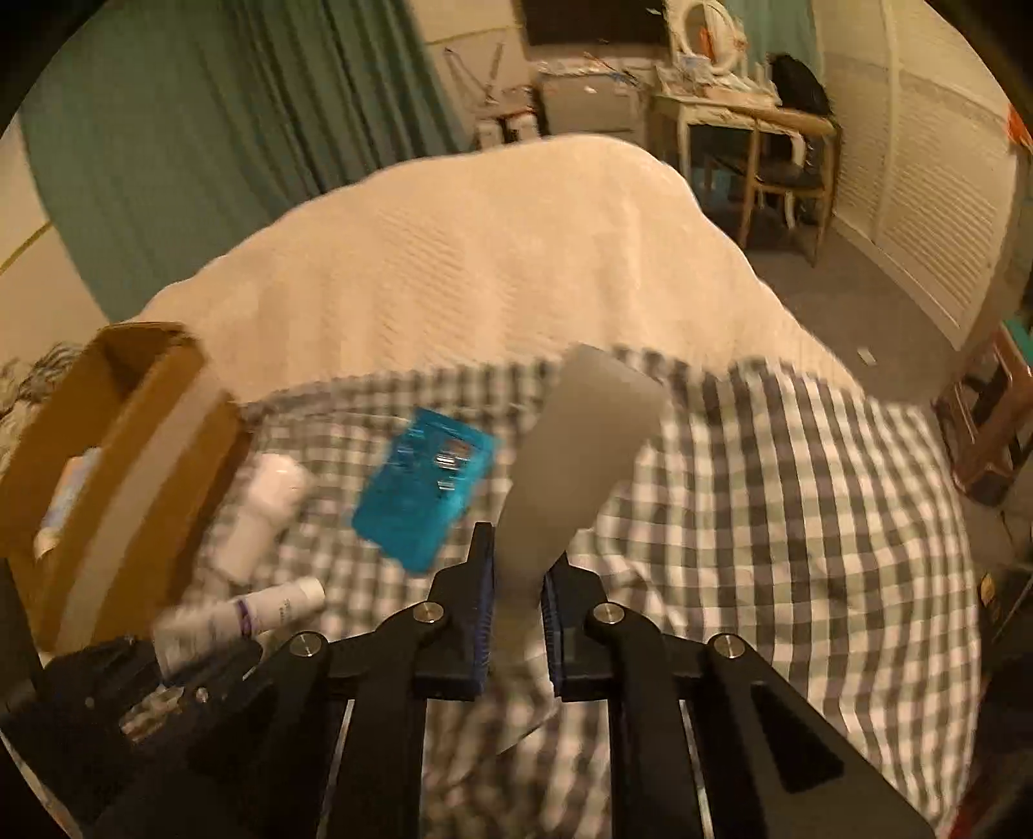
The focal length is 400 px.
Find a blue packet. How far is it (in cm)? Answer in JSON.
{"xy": [432, 470], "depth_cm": 24.3}
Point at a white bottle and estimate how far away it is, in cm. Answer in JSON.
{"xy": [274, 496], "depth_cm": 23.6}
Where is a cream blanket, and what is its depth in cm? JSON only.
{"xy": [521, 252], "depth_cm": 36.0}
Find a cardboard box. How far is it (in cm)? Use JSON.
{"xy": [177, 400], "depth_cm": 21.6}
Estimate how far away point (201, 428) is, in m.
0.246
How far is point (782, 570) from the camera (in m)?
0.147
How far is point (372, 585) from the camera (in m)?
0.220
